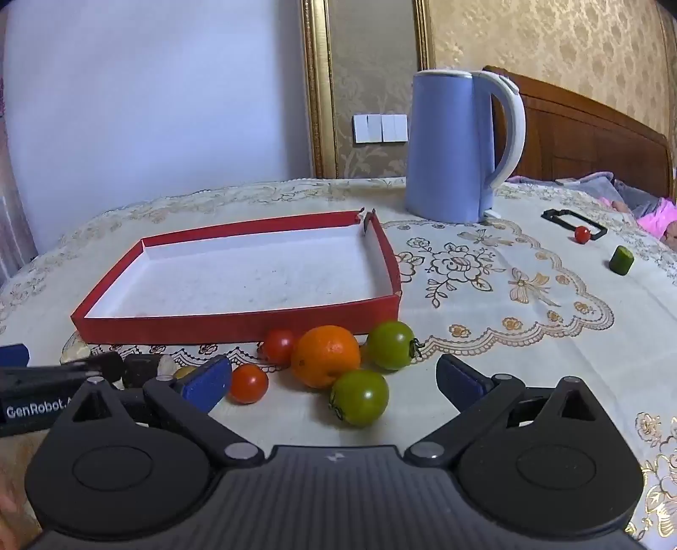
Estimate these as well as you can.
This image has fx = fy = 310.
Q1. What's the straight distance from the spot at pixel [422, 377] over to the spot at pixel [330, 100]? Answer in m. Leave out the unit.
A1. 0.834

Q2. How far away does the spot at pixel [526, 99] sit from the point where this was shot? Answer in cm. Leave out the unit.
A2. 85.1

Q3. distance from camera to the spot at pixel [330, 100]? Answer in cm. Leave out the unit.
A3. 79.8

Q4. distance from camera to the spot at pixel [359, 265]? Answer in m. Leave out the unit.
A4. 0.337

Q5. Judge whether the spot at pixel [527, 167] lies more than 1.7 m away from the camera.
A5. nope

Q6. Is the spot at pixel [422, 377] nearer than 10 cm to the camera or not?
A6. nope

